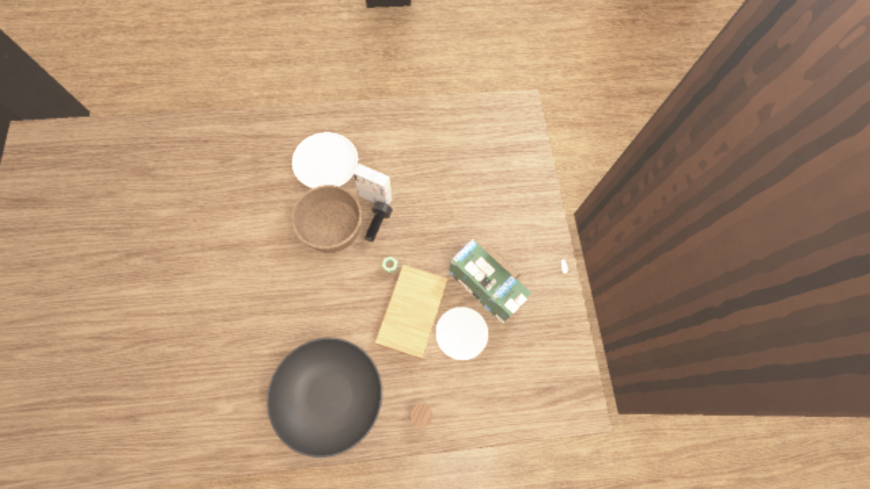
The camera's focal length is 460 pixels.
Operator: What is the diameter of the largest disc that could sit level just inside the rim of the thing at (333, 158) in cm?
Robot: About 12.6cm
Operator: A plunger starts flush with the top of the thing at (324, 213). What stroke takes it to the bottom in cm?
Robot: About 4.3cm
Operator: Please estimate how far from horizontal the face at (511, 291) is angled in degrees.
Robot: About 0°
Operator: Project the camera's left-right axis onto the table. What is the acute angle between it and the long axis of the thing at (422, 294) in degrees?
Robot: About 72°
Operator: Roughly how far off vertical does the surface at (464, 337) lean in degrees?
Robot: About 90°
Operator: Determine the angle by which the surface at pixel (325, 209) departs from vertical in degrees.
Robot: About 89°
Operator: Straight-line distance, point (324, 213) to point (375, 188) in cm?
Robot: About 12.8cm
